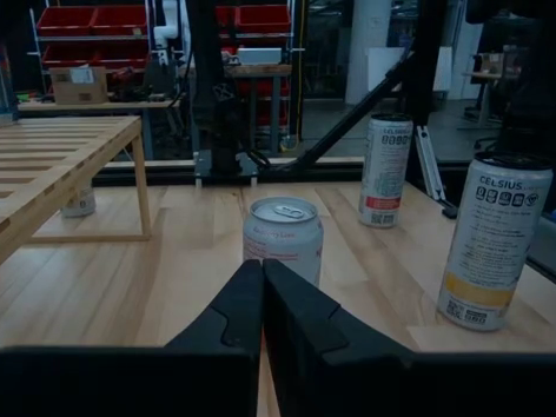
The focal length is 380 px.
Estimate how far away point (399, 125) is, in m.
0.496
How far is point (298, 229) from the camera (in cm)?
28.6
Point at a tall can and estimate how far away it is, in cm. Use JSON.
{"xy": [508, 181], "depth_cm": 29.3}
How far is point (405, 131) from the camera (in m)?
0.500
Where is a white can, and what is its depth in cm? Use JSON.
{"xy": [283, 230], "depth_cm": 28.5}
